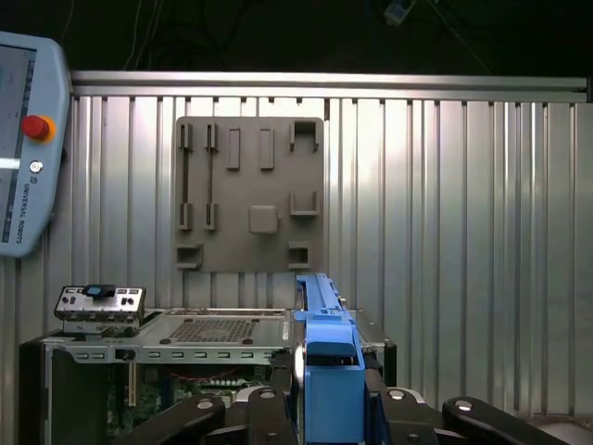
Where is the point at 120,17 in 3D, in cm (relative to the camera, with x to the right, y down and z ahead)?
(-66.1, -79.0, 136.4)

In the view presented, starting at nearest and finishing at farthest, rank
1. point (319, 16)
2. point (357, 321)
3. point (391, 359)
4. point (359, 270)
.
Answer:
point (391, 359)
point (357, 321)
point (359, 270)
point (319, 16)

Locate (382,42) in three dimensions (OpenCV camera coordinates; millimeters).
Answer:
(319, -686, 1351)

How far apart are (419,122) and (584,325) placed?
0.381m

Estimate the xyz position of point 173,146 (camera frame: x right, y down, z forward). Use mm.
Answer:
(-174, -114, 519)

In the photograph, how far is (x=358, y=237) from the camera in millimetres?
523

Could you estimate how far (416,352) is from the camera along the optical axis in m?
0.522

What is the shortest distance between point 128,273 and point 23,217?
0.150 meters

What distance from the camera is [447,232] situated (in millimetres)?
525

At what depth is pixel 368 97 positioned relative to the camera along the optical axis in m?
0.526

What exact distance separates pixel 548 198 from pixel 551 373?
25.3 centimetres

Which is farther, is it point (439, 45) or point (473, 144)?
point (439, 45)

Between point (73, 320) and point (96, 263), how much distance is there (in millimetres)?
142

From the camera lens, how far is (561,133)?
0.530 metres

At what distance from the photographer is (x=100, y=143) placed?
0.518 m

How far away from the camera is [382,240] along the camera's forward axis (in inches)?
20.60

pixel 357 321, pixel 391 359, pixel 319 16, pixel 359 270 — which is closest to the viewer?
pixel 391 359

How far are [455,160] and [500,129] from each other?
8.2 centimetres

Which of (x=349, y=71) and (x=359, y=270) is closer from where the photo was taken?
(x=359, y=270)

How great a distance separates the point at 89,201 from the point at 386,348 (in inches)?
17.47

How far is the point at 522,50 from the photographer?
1.364 meters

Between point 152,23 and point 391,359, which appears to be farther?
point 152,23

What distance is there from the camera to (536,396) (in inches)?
20.63
